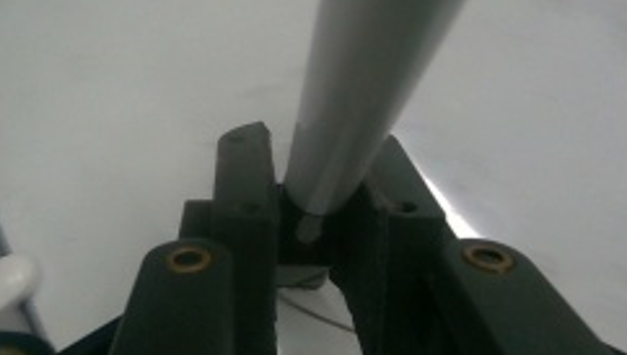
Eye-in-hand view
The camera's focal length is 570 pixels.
Depth reading at the spot at x=252, y=84? A rough figure will do.
138mm

Distance of the spot at x=467, y=66 from the lens? A rough figure will do.
125mm

How much depth separates the spot at x=229, y=250 from the spot at x=506, y=47? A rough figure will do.
48mm

distance from camera to the spot at x=358, y=224? A rough figure will do.
85mm

At what distance from the camera does the spot at x=579, y=252 appear? A rough figure will do.
109mm

Please report the distance between the lens and the spot at x=319, y=154. A rough figure will do.
71mm

What is the direct line distance between the spot at x=506, y=47 and the spot at x=579, y=252? A rough figure will do.
45mm

Compute the norm of the vector from the spot at x=358, y=224 to the spot at x=319, y=154. A rough figure will do.
18mm

